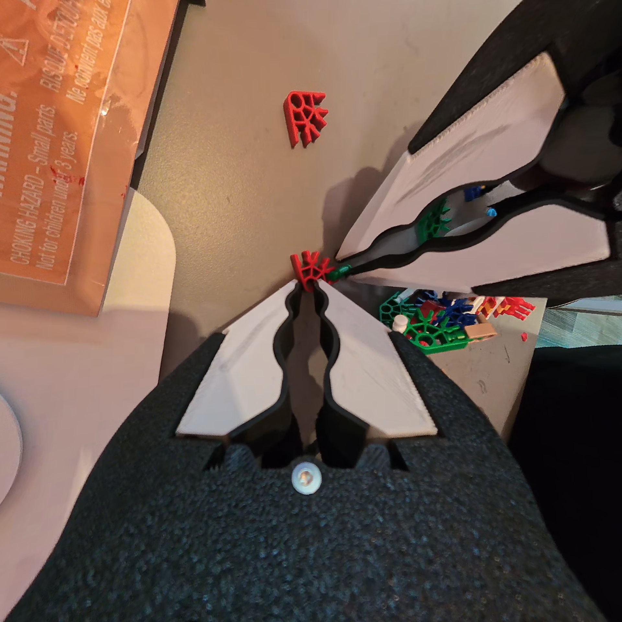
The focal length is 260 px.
### Give the depth of the green rod at (339,270) relative to the camera. (Unit: centimeters) No need to be exact. Format: JSON
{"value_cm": 15}

### Give the depth of the point at (413,17) relative to the camera. (Unit: centimeters) No need to be exact. Format: JSON
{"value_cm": 17}

### Give the depth of the orange toy package at (57,134) relative to the camera. (Unit: centimeters) No need to be exact. Format: JSON
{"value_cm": 9}

